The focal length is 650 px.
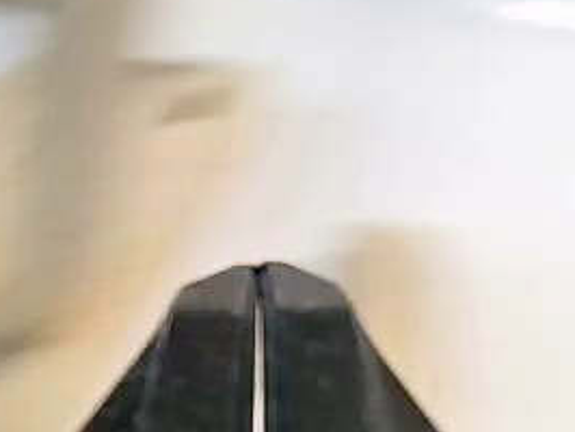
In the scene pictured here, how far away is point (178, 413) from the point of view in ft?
0.207

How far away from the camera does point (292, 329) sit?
0.073 metres

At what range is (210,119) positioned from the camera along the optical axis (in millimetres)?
325

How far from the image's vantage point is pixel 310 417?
6.2 centimetres
